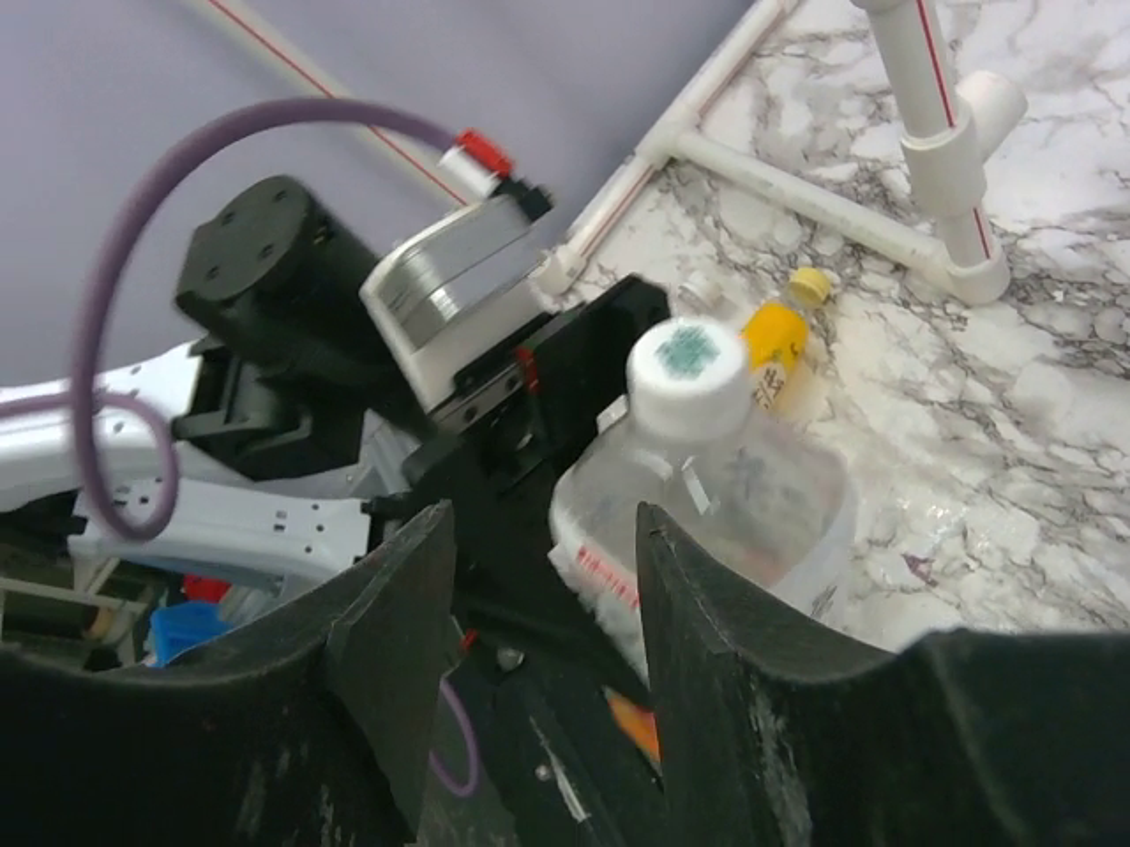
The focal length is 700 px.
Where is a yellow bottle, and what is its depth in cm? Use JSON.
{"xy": [774, 334], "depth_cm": 50.5}
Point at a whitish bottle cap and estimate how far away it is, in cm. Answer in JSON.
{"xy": [689, 366], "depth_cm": 16.8}
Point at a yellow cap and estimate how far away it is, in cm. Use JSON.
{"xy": [809, 283], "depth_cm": 52.8}
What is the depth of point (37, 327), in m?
0.607
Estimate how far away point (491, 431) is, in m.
0.251
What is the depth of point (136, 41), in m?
0.535
